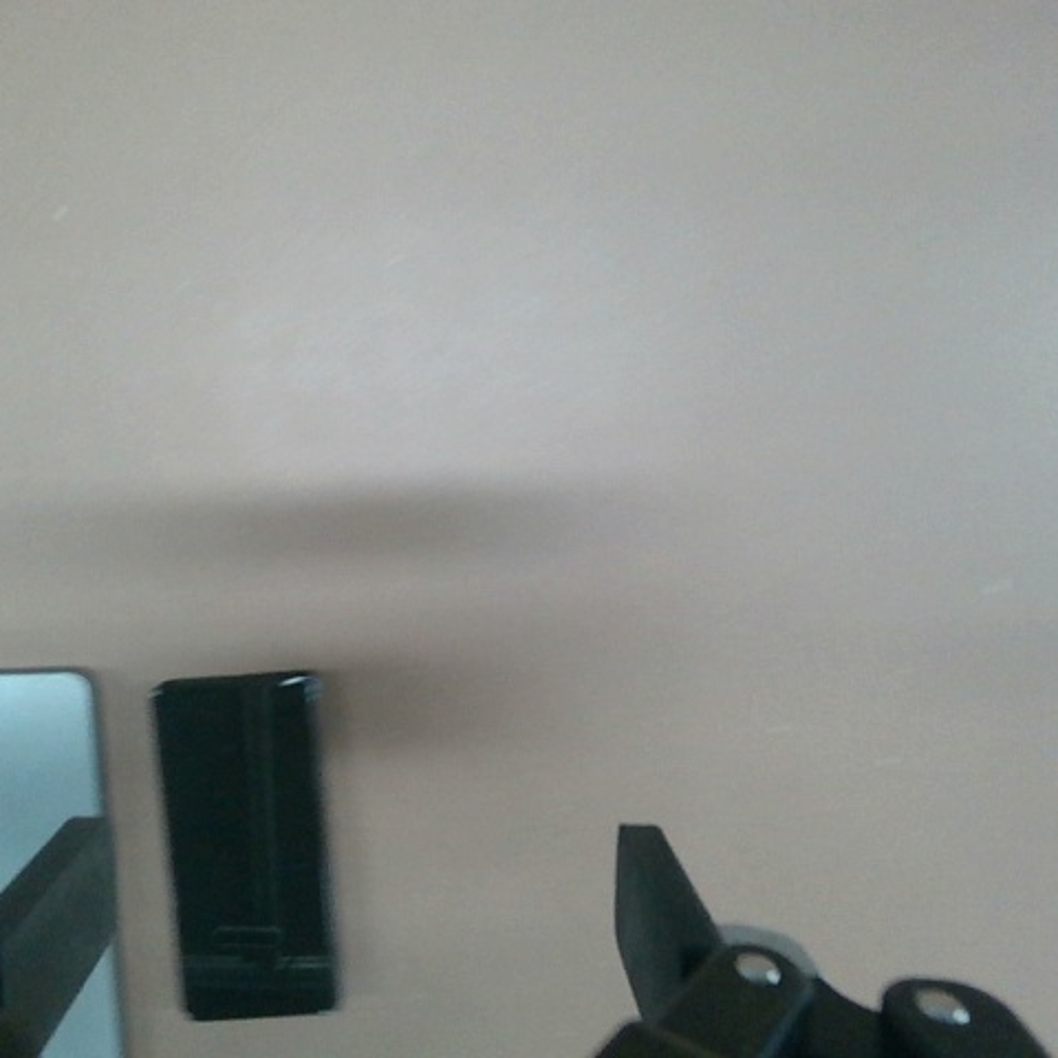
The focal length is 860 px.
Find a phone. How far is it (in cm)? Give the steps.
Location: (245, 843)
Edge pixels: (234, 677), (256, 1016)
Apparent size = √((256 - 234)² + (1016 - 677)²) = 340 px
True size ≈ 15.8 cm
Distance = focal length · true size / apparent size = 860 · 15.8 / 340 = 40.0 cm
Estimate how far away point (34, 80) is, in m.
0.346
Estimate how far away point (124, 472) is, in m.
0.365
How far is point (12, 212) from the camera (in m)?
0.352
